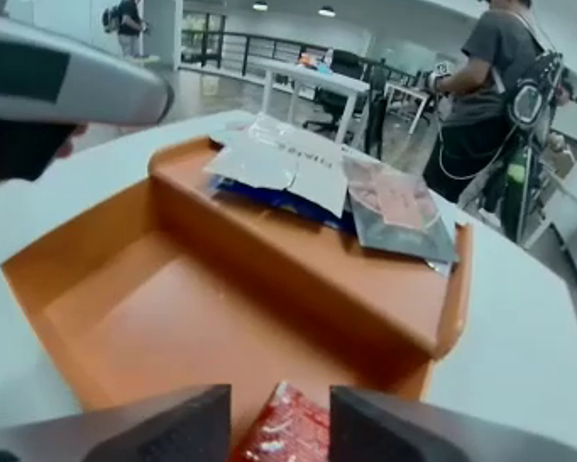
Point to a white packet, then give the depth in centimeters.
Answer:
(280,170), 16.1 centimeters

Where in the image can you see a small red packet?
(283, 454)

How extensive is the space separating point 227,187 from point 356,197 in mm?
86

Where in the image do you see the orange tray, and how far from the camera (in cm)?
(163, 315), 15.6 cm

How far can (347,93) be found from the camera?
68.15 inches

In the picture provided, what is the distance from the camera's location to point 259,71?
16.623ft

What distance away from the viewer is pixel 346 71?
2721mm

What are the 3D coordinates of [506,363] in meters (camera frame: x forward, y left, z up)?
(0.197, -0.229, -0.130)

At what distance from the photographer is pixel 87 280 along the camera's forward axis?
16.2 centimetres

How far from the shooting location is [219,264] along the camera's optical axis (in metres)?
0.188

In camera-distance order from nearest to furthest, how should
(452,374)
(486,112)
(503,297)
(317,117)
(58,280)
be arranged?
(58,280) → (452,374) → (503,297) → (486,112) → (317,117)

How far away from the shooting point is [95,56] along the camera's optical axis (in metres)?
0.071

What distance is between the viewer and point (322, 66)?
197.1 cm

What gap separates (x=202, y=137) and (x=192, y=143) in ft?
0.042

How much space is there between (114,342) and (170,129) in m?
0.405

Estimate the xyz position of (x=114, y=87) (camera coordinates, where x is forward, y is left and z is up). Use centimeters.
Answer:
(7.9, 6.4, 5.5)

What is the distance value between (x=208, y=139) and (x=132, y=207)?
0.286ft

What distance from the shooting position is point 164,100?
9.7 centimetres

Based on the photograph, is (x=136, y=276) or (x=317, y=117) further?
(x=317, y=117)

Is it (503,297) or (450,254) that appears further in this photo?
(503,297)
